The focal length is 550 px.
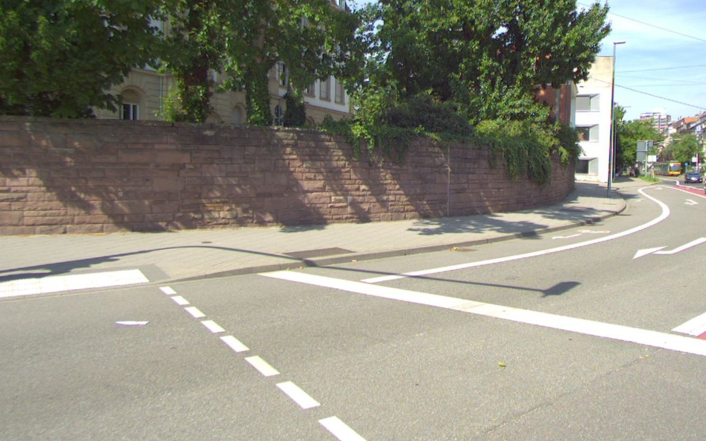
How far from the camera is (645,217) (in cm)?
1891

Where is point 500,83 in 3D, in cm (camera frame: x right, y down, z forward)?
(708, -628, 2564)

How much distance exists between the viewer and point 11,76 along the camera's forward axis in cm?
1113

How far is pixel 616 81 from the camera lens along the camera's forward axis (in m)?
57.9

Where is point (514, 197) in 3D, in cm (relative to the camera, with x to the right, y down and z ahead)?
(586, -80, 1960)

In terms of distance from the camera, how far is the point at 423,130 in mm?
15817

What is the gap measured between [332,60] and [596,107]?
53.9 m

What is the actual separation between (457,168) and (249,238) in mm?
7828

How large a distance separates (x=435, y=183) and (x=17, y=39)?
421 inches

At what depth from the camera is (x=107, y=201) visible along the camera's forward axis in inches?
481

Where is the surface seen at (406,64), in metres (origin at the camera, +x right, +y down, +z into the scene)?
(3.24, -9.00, 32.34)

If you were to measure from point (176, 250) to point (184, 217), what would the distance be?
2.68 m

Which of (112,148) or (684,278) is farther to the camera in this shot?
(112,148)

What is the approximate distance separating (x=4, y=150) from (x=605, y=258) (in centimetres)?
1186

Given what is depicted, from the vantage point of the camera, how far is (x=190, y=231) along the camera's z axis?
486 inches

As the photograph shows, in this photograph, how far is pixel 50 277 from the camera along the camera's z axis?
819 centimetres

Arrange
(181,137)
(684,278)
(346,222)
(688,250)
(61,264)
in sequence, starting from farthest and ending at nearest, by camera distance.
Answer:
(346,222) → (181,137) → (688,250) → (61,264) → (684,278)

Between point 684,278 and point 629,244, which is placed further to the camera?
point 629,244

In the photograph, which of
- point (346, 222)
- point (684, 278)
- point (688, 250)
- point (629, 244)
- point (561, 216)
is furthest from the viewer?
point (561, 216)

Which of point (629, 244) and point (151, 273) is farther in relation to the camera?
point (629, 244)

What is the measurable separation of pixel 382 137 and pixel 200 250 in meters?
6.55

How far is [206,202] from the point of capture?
13.0 meters

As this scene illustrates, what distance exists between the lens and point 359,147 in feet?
47.9
